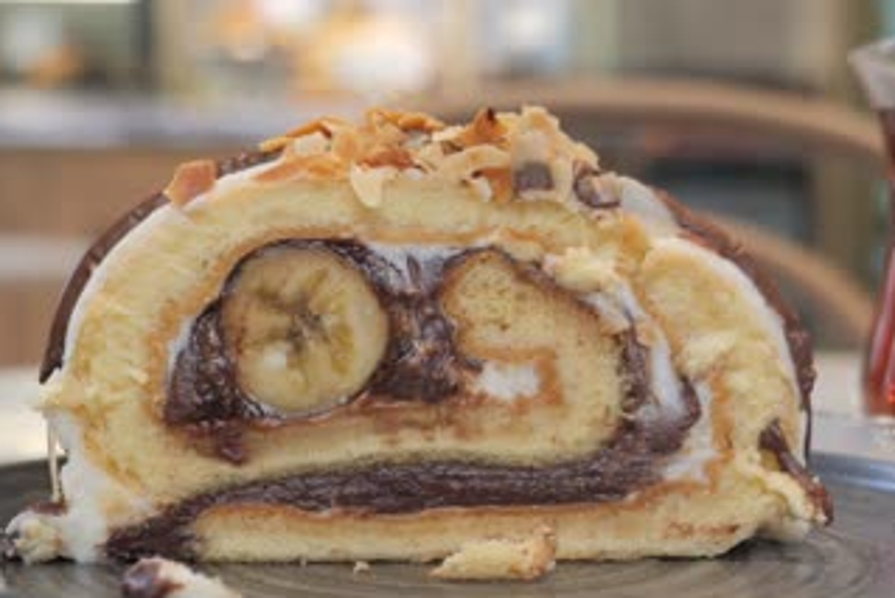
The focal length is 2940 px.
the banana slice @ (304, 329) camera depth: 541 mm.
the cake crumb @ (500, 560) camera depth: 503 mm.
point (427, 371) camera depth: 548 mm.
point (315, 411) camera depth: 545 mm.
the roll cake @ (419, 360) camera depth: 548 mm.
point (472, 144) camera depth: 544 mm.
